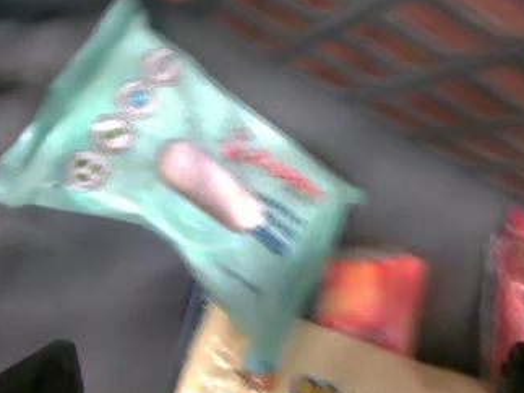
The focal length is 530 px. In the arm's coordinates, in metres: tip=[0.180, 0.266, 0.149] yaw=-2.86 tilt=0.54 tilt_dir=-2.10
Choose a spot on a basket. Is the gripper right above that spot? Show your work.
Basket: at (493, 7)
Going straight down, the gripper lands at: (156, 238)
Gap right in the image ~ 0.071 m
Gap up in the image ~ 0.077 m
Image right, in the arm's axes = (cos(yaw), sin(yaw)) = (cos(-2.86), sin(-2.86)) = (-0.961, -0.278)
Image up, in the arm's axes = (-sin(yaw), cos(yaw)) = (0.278, -0.961)
Move = gap right * image right + gap up * image up = 0.071 * (-0.961, -0.278) + 0.077 * (0.278, -0.961) = (-0.047, -0.094) m
Target = tip + move = (0.180, 0.266) + (-0.047, -0.094) = (0.133, 0.172) m
Length of the move = sqrt((-0.047)**2 + (-0.094)**2) = 0.105 m
Lined up (within 0.02 m)? 0.105 >= 0.02, so no
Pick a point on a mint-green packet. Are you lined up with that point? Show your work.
Mint-green packet: at (171, 185)
Going straight down, the gripper lands at: (156, 238)
Gap right in the image ~ 0.002 m
Gap up in the image ~ 0.024 m
Image right, in the arm's axes = (cos(yaw), sin(yaw)) = (cos(-2.86), sin(-2.86)) = (-0.961, -0.278)
Image up, in the arm's axes = (-sin(yaw), cos(yaw)) = (0.278, -0.961)
Move = gap right * image right + gap up * image up = 0.002 * (-0.961, -0.278) + 0.024 * (0.278, -0.961) = (0.005, -0.024) m
Target = tip + move = (0.180, 0.266) + (0.005, -0.024) = (0.185, 0.242) m
Length of the move = sqrt(0.005**2 + (-0.024)**2) = 0.025 m
Lined up (within 0.02 m)? 0.025 >= 0.02, so no
